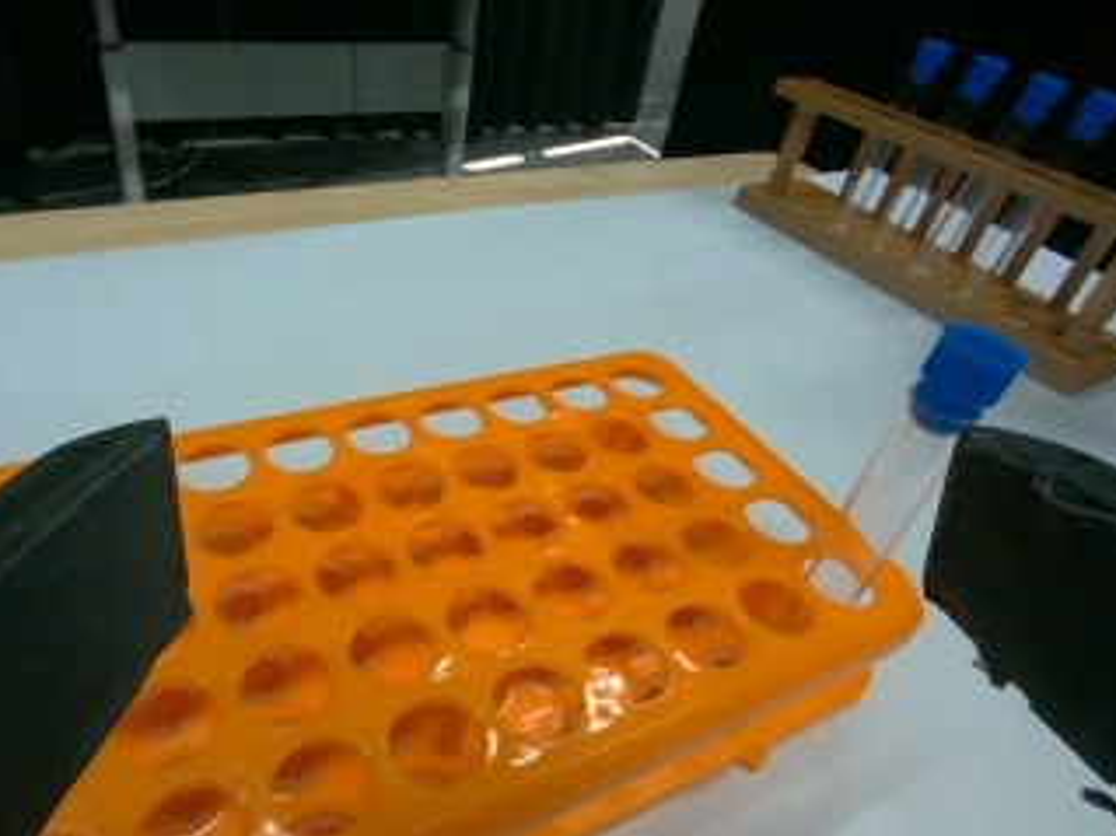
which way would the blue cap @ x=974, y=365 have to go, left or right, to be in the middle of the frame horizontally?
left

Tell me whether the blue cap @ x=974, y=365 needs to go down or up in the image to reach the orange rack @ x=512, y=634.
down

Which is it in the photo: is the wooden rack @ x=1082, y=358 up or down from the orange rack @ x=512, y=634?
up

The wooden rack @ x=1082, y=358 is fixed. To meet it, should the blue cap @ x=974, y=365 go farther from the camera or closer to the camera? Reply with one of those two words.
farther

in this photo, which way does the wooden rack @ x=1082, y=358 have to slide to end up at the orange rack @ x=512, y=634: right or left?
left

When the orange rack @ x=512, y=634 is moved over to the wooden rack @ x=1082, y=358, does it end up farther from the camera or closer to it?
farther

